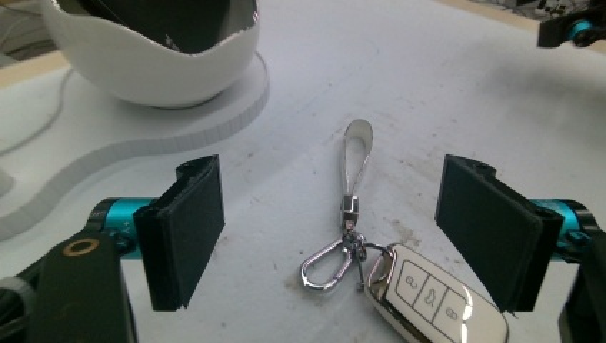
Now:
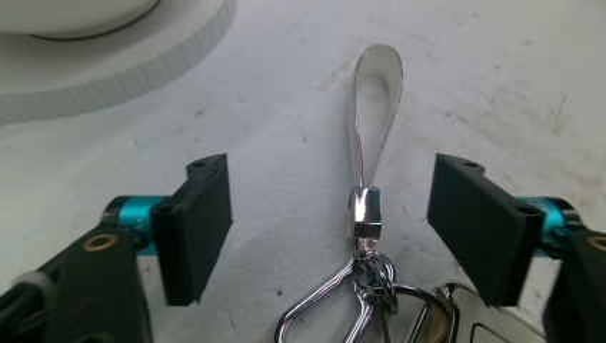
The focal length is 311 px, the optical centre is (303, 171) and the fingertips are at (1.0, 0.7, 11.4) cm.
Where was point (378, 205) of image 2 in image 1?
[357, 206]
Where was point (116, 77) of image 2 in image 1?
[203, 132]
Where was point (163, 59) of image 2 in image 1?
[230, 122]
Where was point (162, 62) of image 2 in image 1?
[228, 123]
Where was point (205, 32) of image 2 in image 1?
[253, 107]
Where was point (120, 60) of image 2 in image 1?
[205, 122]
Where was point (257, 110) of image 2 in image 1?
[285, 155]
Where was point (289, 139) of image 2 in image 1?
[305, 172]
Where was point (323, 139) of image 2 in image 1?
[326, 173]
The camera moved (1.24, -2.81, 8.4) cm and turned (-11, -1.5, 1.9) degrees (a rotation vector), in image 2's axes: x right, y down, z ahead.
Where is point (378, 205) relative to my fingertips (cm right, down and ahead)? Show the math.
In image 1: (357, 206)
Lens distortion: small
With the camera's turn undone = (357, 206) rotated by (11, 1.5, -1.9) degrees = (365, 144)
Shift in y = 144 - 205 = -61 px
Pixels from centre = 144 - 171 = -27 px
Depth = (focal length * move down - pixels from centre * move ahead) / shift = (311 * (-2.81) - (-27) * 8.4) / (-61) = (-873.91 - (-226.8)) / (-61) = -647.11 / (-61) = 10.6 cm
Right of the camera = (x - centre x) * depth / focal length = (378 - 303) * 10.6 / 311 = 2.6 cm
Down from the camera = (y - centre y) * depth / focal length = (205 - 171) * 10.6 / 311 = 1.2 cm
Offset = (right, down, depth) - fingertips = (2.6, 1.2, 10.6) - (1.0, 0.7, 11.4) = (1.6, 0.5, -0.8) cm
If I closed now, would that point be between the fingertips? yes
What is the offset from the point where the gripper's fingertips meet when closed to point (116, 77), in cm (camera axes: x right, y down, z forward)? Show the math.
In image 1: (203, 132)
Lens distortion: small
With the camera's turn undone = (203, 132) rotated by (11, 1.5, -1.9) degrees = (206, 73)
Shift in x = 206 - 116 = 90 px
Pixels from centre = 206 - 303 = -97 px
Depth = (focal length * move right - pixels from centre * move ahead) / shift = (311 * 1.24 - (-97) * 8.4) / 90 = (385.64 - (-814.8)) / 90 = 1200.44 / 90 = 13.3 cm
Right of the camera = (x - centre x) * depth / focal length = (116 - 303) * 13.3 / 311 = -8.0 cm
Down from the camera = (y - centre y) * depth / focal length = (77 - 171) * 13.3 / 311 = -4.0 cm
Offset = (right, down, depth) - fingertips = (-8.0, -4.0, 13.3) - (1.0, 0.7, 11.4) = (-9.0, -4.7, 1.9) cm
If I closed now, would that point be between the fingertips? no
